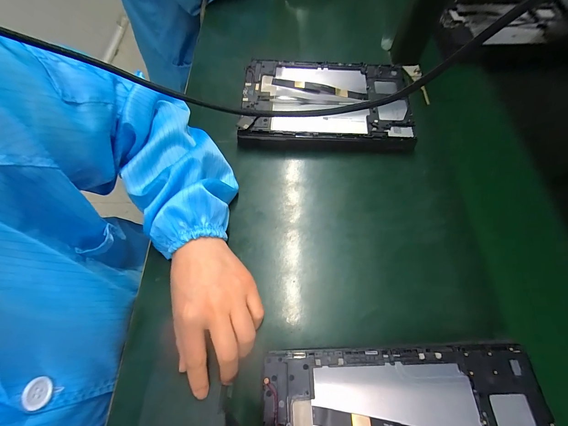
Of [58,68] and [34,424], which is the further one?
[58,68]

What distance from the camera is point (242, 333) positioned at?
0.752 feet

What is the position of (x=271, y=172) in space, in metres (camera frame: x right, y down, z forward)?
(-0.017, -0.057, 0.360)

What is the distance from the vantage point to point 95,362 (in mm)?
227

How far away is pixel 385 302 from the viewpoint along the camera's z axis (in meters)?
0.28

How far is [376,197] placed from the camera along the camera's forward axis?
336mm

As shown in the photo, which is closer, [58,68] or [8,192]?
[8,192]

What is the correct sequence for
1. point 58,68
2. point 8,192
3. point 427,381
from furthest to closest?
1. point 427,381
2. point 58,68
3. point 8,192

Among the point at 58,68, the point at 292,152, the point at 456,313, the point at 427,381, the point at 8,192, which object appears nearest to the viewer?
the point at 8,192

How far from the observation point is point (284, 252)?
311 millimetres

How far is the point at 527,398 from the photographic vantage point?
0.23 meters

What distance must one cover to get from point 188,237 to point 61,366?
13.5cm

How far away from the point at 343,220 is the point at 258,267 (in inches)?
4.65

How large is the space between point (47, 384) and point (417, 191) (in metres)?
0.41

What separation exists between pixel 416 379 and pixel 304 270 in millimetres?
144

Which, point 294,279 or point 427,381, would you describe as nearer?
point 427,381

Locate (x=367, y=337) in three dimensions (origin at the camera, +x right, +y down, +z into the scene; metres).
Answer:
(0.083, 0.125, 0.261)

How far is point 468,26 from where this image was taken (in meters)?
0.47

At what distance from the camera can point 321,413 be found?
0.22 m

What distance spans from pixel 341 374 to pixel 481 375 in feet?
0.41

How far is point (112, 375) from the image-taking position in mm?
249

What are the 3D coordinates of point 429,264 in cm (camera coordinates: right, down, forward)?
(17.0, 6.1, 30.4)

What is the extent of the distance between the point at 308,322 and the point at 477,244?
0.23 m
